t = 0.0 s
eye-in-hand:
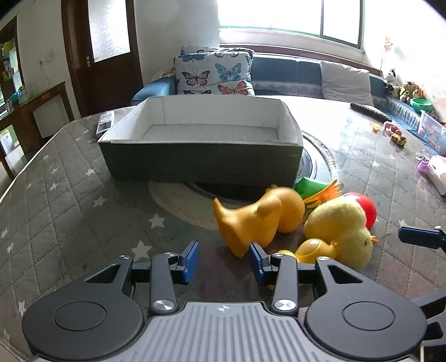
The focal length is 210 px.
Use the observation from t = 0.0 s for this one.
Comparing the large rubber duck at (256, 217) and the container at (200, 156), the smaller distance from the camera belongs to the large rubber duck.
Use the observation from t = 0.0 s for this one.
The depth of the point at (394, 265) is 175 millimeters.
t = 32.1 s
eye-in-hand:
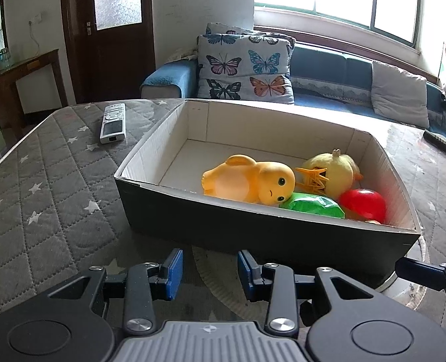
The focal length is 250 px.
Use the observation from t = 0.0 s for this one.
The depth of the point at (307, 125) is 438 millimeters.
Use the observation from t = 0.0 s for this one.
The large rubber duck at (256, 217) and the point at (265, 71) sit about 1905 millimeters from each other.
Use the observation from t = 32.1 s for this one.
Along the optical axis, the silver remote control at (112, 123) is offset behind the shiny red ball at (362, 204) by 183 millimeters.
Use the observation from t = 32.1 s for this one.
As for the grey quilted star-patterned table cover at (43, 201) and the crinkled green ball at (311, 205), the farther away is the grey quilted star-patterned table cover.
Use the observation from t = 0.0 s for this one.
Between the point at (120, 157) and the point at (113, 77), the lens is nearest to the point at (120, 157).
